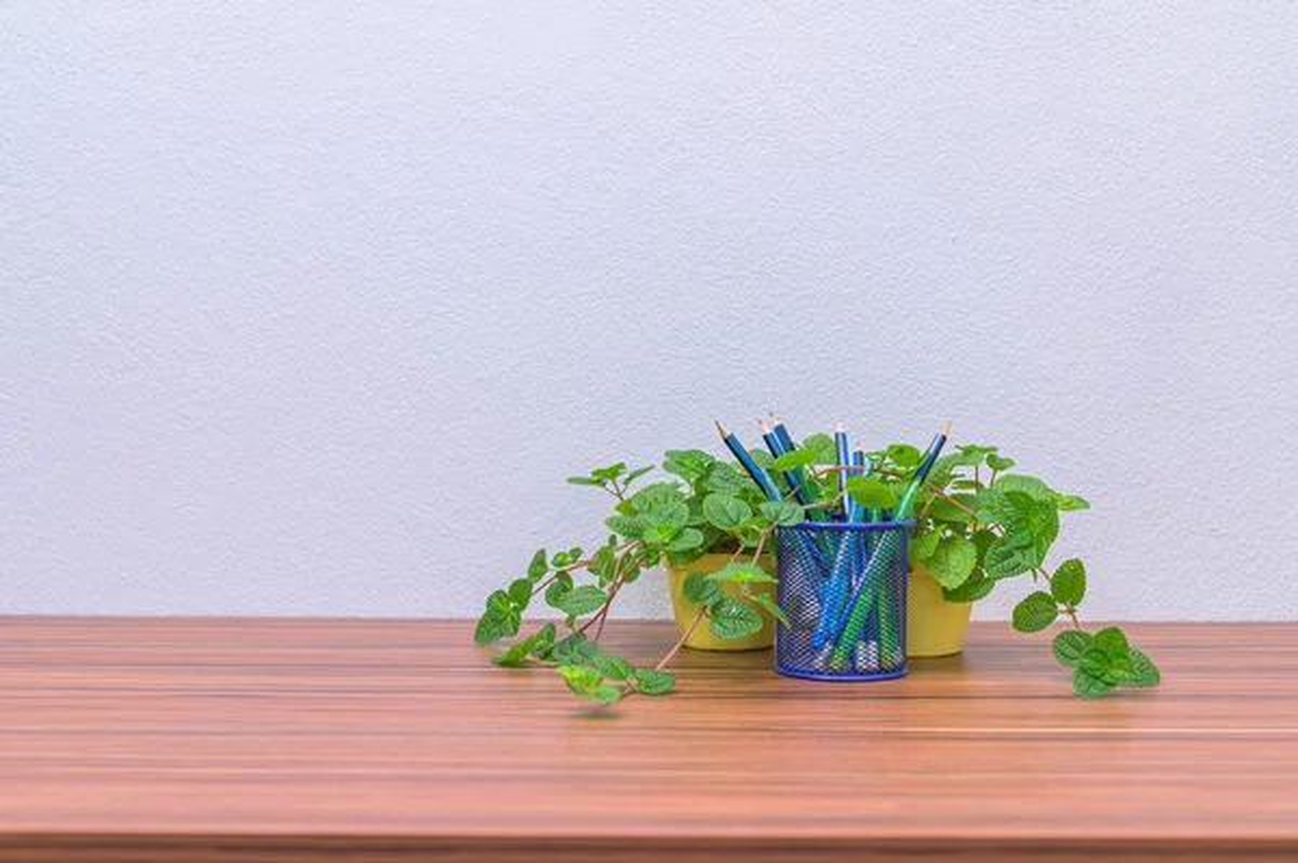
**Is the pencil at pixel (881, 567) nearer the camera than the surface at (1110, 533), or is it the reverse?**
the pencil at pixel (881, 567)

**Tell me the distance from the viewpoint to the yellow flower pot at pixel (730, 591). Roughly is fine.**
142 centimeters

**Compute the depth of the blue mesh pencil holder in camera coordinates. Roughly is fine.**
134 centimeters

